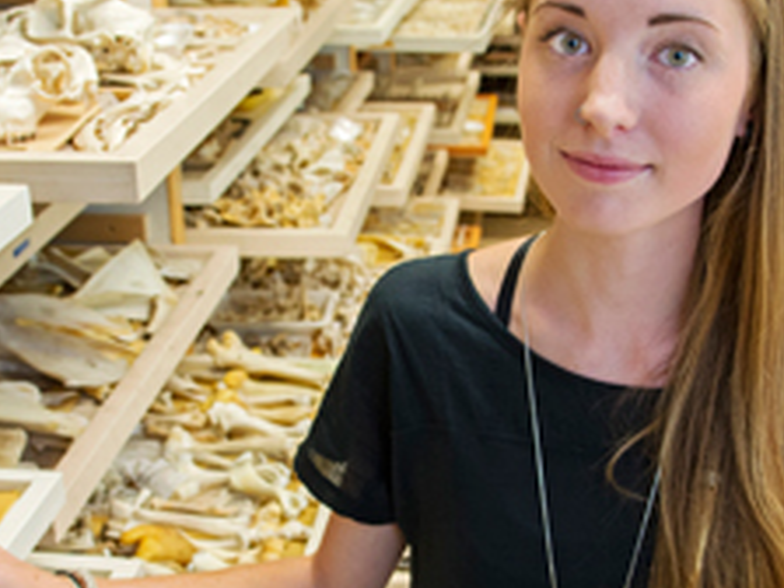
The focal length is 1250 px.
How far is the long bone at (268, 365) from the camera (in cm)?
280.9
